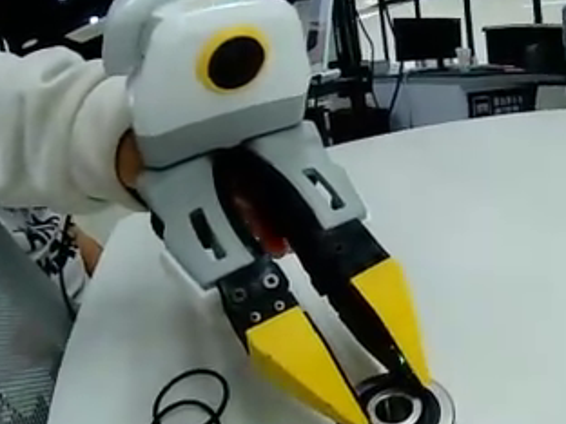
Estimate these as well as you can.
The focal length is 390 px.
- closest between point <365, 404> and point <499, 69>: point <365, 404>
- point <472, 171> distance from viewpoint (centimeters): 37.1
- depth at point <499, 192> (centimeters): 30.5
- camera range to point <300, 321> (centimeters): 12.3
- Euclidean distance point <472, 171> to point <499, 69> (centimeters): 206.0
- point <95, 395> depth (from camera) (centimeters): 19.5
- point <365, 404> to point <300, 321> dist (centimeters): 3.8
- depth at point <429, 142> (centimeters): 52.5
